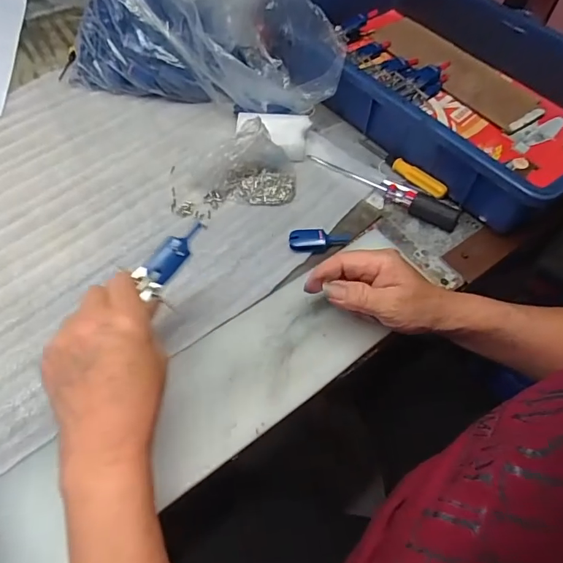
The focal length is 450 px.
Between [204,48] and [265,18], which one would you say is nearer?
[204,48]

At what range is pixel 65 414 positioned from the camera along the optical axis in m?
0.248

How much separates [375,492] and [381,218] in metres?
0.276

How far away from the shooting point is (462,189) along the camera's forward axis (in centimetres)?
48.6

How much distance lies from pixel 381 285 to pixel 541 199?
180 millimetres

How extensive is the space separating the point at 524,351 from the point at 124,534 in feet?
1.086

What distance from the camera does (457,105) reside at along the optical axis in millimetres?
601

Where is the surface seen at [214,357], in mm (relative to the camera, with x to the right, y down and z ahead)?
(-54, 63, 370)

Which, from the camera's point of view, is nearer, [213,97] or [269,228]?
[269,228]

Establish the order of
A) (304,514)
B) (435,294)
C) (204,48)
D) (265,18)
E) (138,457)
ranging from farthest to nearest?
1. (265,18)
2. (204,48)
3. (304,514)
4. (435,294)
5. (138,457)

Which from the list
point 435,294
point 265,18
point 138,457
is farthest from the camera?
point 265,18

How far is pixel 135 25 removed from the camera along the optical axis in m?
0.514

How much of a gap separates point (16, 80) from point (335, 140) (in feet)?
1.341

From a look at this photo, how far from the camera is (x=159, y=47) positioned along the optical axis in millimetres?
519

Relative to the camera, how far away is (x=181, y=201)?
476mm

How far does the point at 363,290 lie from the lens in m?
0.348

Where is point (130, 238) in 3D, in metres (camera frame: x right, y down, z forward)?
(-0.148, -0.042, 0.441)

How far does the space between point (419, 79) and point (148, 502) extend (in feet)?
1.877

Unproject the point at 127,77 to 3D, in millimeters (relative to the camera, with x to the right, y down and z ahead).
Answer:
(-187, -247, 548)

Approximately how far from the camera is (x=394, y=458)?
17.93 inches

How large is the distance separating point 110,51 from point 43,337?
356mm

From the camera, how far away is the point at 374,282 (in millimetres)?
353

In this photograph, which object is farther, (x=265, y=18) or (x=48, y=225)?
(x=265, y=18)
